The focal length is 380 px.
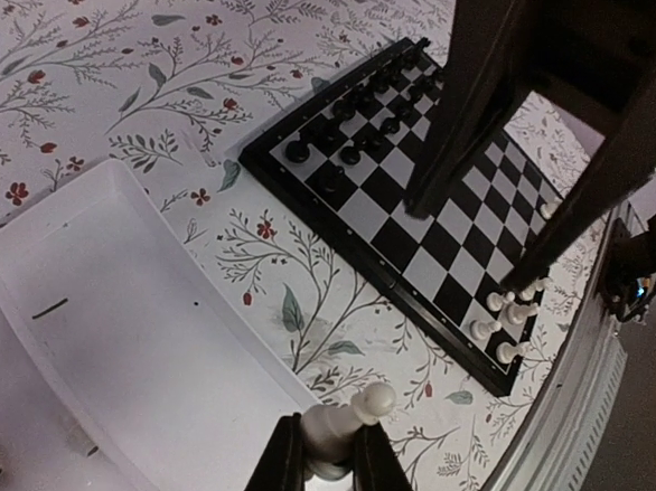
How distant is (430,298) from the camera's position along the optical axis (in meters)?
0.274

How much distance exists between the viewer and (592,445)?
319 mm

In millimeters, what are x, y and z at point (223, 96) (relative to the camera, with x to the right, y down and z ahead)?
(-84, -119, 282)

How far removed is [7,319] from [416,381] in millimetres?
274

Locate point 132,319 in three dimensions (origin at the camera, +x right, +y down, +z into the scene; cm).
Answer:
(-11.3, 4.3, 19.9)

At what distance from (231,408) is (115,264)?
11.0cm

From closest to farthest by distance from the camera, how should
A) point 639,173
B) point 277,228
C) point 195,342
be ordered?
point 639,173, point 195,342, point 277,228

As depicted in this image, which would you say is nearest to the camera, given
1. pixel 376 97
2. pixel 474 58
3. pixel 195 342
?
pixel 474 58

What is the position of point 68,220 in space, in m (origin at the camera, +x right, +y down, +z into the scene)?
(-0.161, -0.015, 0.199)

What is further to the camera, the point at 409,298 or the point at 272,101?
the point at 272,101

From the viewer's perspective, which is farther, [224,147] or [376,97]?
[376,97]

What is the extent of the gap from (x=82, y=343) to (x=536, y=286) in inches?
13.63

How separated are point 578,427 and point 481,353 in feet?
0.615

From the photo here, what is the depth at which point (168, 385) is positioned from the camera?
0.195 m

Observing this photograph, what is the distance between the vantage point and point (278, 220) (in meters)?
0.263

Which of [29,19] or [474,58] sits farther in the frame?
[29,19]

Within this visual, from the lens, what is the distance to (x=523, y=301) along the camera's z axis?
1.034 feet

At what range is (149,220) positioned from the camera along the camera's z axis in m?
0.216

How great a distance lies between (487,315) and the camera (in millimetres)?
292

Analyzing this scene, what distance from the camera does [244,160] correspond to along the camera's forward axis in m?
0.260

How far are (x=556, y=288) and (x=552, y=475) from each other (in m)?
0.204

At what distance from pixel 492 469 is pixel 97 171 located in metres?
0.360

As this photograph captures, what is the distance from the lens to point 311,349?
241 millimetres
